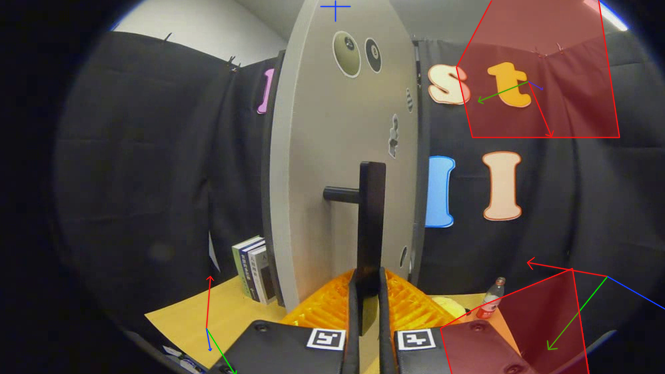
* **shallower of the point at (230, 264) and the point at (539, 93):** The point at (539, 93).
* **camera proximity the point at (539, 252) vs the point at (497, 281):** The point at (497, 281).
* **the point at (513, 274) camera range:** 58.4 cm.
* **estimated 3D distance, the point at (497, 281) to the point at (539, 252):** 33.7 cm.
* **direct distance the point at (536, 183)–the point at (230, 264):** 145.7 cm.
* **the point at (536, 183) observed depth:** 54.6 cm.
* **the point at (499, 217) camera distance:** 62.3 cm.
